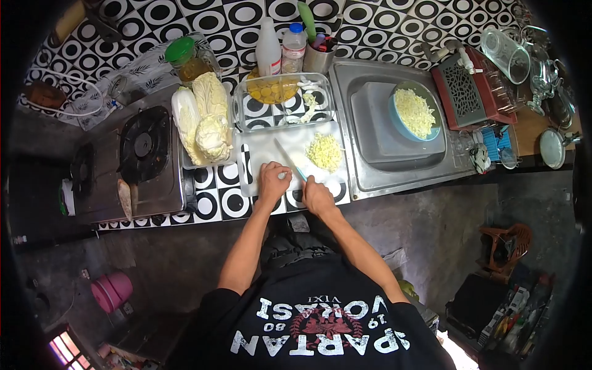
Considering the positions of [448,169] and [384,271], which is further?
[448,169]

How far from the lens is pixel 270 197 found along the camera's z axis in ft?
1.572

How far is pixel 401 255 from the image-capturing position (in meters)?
1.400

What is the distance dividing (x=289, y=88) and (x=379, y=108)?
30.4 cm

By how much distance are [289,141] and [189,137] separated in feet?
0.956

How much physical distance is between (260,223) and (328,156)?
27.3 centimetres

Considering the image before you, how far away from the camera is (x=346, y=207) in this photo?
146.3 cm

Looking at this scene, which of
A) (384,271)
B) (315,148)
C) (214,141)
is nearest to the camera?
(384,271)

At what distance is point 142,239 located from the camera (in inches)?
51.92

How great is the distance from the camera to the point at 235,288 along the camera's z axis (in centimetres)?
33.5

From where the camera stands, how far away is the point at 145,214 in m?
0.428

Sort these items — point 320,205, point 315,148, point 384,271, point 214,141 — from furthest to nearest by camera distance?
point 315,148 → point 320,205 → point 214,141 → point 384,271

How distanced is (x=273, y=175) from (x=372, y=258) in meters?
0.316

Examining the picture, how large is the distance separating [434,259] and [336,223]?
1740 mm

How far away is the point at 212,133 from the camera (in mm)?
378

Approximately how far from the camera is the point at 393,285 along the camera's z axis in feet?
1.004

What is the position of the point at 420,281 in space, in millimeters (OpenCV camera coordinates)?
(1231, 957, 1426)

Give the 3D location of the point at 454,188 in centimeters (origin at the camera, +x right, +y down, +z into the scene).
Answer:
(157.3, 2.8, 142.0)

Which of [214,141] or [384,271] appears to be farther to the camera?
[214,141]

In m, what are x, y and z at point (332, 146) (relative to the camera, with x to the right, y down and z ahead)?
(0.104, -0.118, 0.549)

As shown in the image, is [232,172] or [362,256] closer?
[362,256]

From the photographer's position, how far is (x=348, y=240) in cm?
40.0

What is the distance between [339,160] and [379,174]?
150 mm
